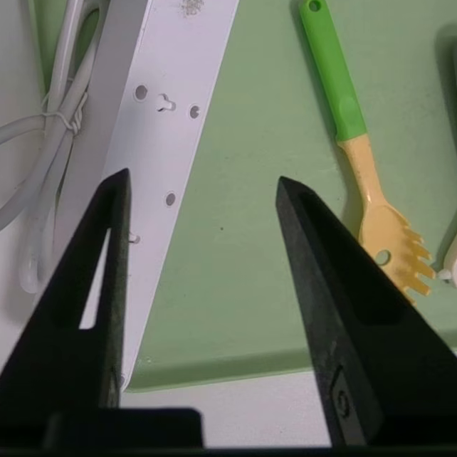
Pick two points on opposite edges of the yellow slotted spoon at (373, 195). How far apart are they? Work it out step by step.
Real size ≈ 16.1 cm
Opposite edges: (303, 25), (411, 288)
Size in pixels = √((411 - 303)² + (288 - 25)²) = 284 px
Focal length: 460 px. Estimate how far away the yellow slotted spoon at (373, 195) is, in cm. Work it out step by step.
Distance from the camera = focal length · real size / size in pixels = 460 · 16.1 / 284 = 26.1 cm
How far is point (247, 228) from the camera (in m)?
0.260
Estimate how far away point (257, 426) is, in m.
0.282
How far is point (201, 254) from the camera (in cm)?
26.0
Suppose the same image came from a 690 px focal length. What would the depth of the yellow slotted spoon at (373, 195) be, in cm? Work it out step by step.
Distance from the camera = focal length · real size / size in pixels = 690 · 16.1 / 284 = 39.1 cm
